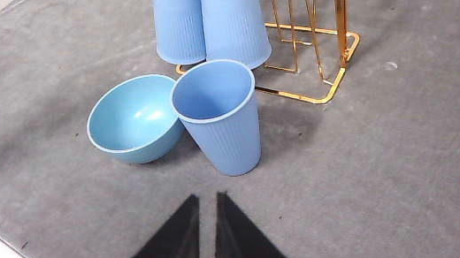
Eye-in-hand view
> Along the approach vector, what's the offset from the TCP to the teal bowl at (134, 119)?
a) 36.7 cm b) 23.1 cm
a
